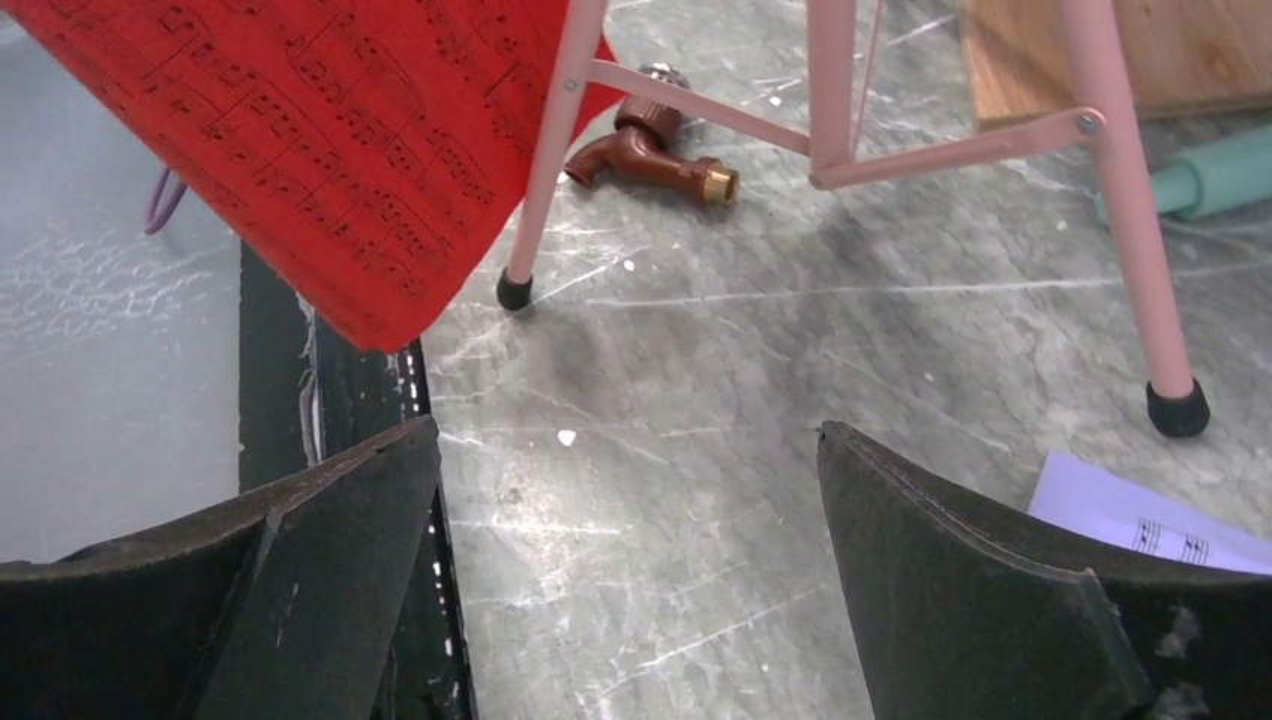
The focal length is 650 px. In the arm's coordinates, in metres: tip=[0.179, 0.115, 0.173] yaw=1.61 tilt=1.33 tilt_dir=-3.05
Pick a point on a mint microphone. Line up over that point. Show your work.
Mint microphone: pixel (1215, 173)
Where the gripper would land: (723, 557)
Gap right in the image: about 0.234 m
Gap up in the image: about 0.154 m
Image right, in the arm's axes = (cos(yaw), sin(yaw)) = (cos(1.61), sin(1.61)) = (-0.039, 0.999)
Image up, in the arm's axes = (-sin(yaw), cos(yaw)) = (-0.999, -0.039)
Move = gap right * image right + gap up * image up = 0.234 * (-0.039, 0.999) + 0.154 * (-0.999, -0.039) = (-0.163, 0.228) m
Goal = tip + move = (0.179, 0.115) + (-0.163, 0.228) = (0.016, 0.343) m
Distance to move = sqrt((-0.163)^2 + 0.228^2) = 0.280 m
Lined up before moving (within 0.02 m)? 0.280 >= 0.02, so no
